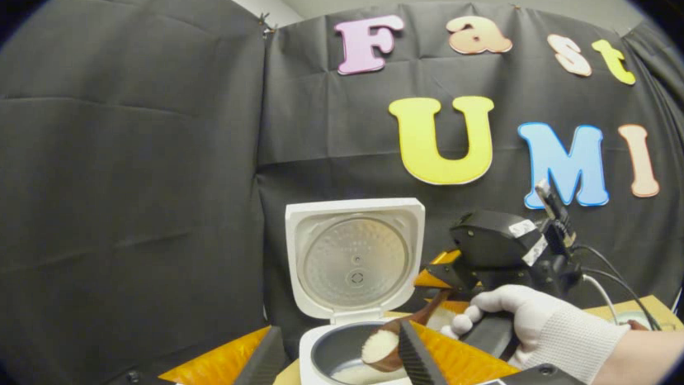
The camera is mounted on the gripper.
Work out how far the surface at <348, 80> is from the camera's viewpoint.
Answer: 93.7 cm
Which is closest to the camera between the surface at <390, 39> and the surface at <403, 269>?
Answer: The surface at <403, 269>
In the actual world, the surface at <313, 137> is how far from the surface at <348, 80>?
Answer: 29.1 cm
how far is the surface at <390, 39> from the surface at <319, 34> in real life
Answer: 32.7 cm
How far off is the surface at <313, 137> from whoever took this picture?
Answer: 96.7 cm
